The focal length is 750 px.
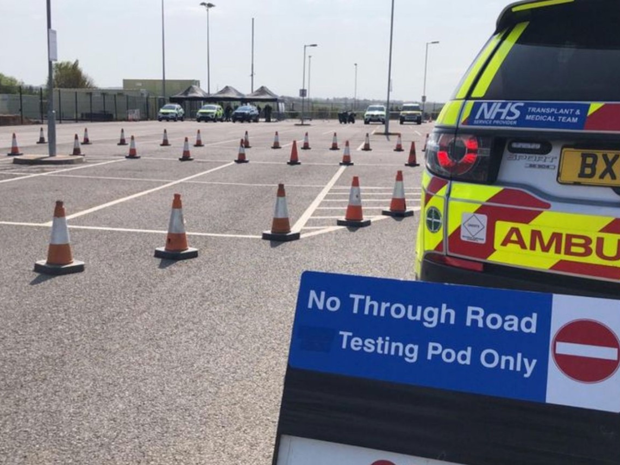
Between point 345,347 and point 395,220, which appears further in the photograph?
point 395,220

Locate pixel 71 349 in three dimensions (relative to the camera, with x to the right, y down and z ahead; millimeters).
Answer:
(-1523, 746, 4783)

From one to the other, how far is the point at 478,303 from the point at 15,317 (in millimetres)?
4134

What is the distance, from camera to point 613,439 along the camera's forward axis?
2145 millimetres

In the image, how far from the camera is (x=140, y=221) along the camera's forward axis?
981cm

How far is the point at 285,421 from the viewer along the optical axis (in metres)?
2.40

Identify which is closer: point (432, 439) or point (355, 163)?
point (432, 439)

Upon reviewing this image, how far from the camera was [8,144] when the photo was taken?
974 inches

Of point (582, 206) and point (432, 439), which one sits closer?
point (432, 439)

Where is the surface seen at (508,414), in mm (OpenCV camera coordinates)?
(594, 545, 2225)

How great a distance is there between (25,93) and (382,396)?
262 feet

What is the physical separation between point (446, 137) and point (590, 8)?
2.70ft

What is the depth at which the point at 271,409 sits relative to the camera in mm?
3878

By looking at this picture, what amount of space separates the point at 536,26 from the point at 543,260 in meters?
1.10

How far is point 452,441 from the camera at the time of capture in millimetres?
2249

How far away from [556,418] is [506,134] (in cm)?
142

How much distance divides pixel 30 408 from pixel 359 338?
222 centimetres

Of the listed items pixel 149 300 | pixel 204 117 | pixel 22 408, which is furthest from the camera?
pixel 204 117

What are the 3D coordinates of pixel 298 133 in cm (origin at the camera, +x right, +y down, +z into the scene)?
(-64, -526, 3975)

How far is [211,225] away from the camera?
9.60 metres

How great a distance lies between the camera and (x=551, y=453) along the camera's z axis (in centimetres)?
217

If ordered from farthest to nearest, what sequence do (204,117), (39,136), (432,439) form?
(204,117) > (39,136) > (432,439)

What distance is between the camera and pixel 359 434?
7.62ft
